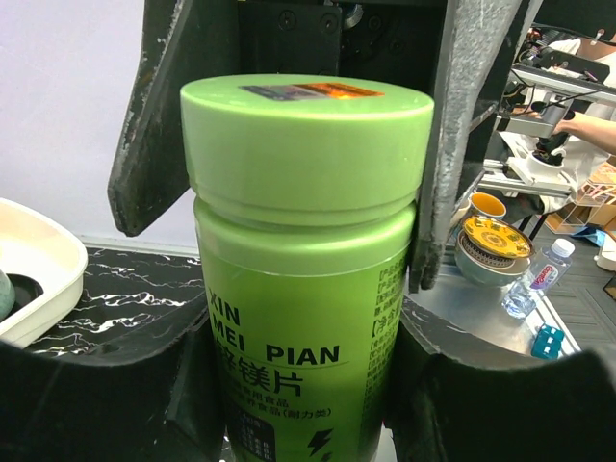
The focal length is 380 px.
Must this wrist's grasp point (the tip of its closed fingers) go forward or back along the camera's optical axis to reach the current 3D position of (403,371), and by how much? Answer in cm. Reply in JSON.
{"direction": "back", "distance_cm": 5.6}

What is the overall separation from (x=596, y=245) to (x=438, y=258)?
10.415 feet

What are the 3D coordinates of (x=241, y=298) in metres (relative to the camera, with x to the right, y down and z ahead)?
(-0.014, 0.013, 0.076)

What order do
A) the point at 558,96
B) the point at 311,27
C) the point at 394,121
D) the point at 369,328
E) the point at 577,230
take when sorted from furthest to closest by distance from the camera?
the point at 577,230, the point at 558,96, the point at 311,27, the point at 369,328, the point at 394,121

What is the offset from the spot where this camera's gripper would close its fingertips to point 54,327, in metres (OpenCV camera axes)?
(-0.400, 0.128, 0.436)

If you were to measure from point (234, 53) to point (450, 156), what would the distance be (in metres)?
0.093

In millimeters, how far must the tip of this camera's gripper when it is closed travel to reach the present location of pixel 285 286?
78

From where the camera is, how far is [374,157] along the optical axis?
6.2 cm

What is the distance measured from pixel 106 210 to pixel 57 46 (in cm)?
30.7

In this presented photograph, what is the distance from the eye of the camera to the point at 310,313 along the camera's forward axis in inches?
2.91

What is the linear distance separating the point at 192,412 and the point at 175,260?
0.693 m

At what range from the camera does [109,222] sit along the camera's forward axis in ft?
2.558

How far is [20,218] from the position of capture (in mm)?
654

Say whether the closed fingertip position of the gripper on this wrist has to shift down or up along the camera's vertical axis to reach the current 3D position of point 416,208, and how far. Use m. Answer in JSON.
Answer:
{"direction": "up", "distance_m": 0.025}

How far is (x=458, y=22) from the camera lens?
0.293 ft

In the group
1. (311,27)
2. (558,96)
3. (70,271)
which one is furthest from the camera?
(558,96)

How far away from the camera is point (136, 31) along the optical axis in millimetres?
556

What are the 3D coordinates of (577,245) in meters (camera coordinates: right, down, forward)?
(1.830, 0.078, 2.538)

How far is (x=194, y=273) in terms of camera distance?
0.718m

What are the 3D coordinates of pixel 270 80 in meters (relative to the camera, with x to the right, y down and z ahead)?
(-0.009, -0.036, 0.088)

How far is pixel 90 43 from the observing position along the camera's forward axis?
1.863 ft

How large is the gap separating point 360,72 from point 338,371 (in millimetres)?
119

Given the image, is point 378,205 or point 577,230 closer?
point 378,205

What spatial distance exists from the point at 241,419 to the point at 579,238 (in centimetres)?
319.3

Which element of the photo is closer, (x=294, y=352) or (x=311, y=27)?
(x=294, y=352)

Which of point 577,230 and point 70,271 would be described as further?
point 577,230

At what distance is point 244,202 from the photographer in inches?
2.59
